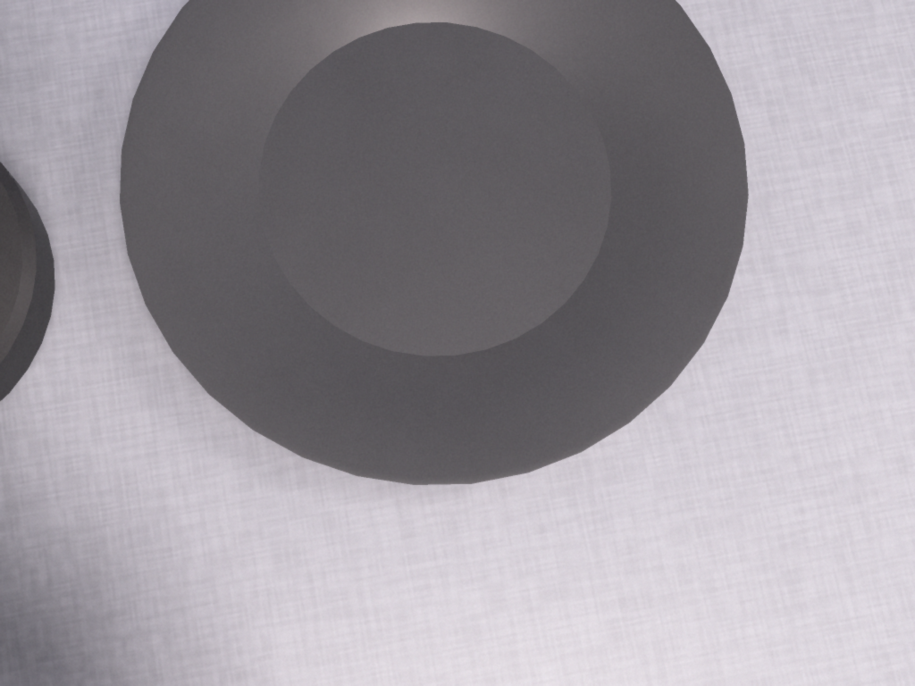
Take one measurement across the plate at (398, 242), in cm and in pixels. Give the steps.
Real size ≈ 23.9 cm
Edge pixels: (126, 242), (742, 242)
Size in the image = 742 − 126 = 616 px
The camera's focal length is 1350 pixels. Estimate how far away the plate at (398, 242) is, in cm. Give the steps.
Distance = focal length × real size ÷ size in the image = 1350 × 23.9 ÷ 616 = 52.4 cm
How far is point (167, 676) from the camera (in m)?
0.499
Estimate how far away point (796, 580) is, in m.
0.515
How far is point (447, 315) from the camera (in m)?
0.530
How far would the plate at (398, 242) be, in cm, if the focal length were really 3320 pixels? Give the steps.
Distance = focal length × real size ÷ size in the image = 3320 × 23.9 ÷ 616 = 128.8 cm
